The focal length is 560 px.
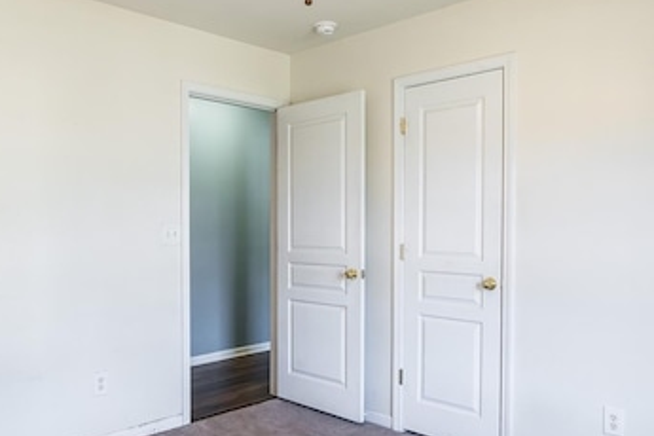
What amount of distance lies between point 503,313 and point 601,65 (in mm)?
1273

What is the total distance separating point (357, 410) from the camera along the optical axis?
3483 millimetres

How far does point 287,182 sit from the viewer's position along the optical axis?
3944 millimetres

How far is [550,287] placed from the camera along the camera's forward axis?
2826 millimetres

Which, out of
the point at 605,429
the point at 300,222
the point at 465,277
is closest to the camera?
the point at 605,429

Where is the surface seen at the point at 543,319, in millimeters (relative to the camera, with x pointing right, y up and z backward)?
(1074, -515, -2840)

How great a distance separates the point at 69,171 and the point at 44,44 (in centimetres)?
66

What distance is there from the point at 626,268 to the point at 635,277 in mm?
56

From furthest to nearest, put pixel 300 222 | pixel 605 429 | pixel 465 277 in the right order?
1. pixel 300 222
2. pixel 465 277
3. pixel 605 429

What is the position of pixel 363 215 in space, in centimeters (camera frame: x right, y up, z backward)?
(22, 1, -352)

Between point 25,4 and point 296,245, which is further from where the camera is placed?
point 296,245

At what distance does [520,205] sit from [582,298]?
0.55 metres

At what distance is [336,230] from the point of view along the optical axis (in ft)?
11.9

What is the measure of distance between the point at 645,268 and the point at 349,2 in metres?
1.99

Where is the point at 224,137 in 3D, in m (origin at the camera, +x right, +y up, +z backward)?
(-0.98, 0.75, -5.28)

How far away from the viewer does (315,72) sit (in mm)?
3976

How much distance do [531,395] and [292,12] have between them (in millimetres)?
2454

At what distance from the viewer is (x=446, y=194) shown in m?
3.21

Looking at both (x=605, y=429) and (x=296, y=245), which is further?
(x=296, y=245)

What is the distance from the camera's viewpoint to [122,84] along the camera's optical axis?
320 cm

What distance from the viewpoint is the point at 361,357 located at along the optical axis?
3478 mm

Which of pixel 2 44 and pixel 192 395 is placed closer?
pixel 2 44

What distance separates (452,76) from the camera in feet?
10.6
